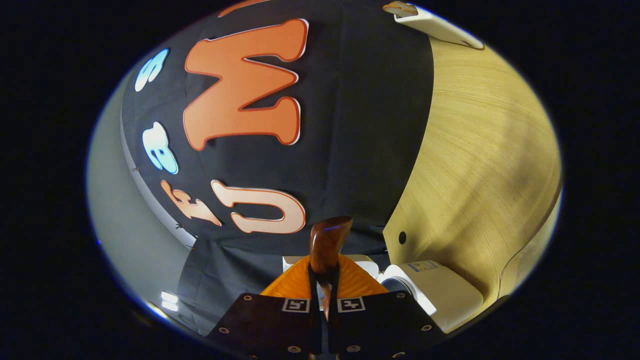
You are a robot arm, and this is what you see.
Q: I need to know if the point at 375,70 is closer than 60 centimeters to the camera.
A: yep
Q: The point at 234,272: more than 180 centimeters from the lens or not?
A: nope
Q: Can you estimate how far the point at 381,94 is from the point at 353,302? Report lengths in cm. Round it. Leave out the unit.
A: 44
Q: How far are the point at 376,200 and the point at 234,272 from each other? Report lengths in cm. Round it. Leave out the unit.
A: 102
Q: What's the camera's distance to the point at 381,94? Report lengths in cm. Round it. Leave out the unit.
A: 32
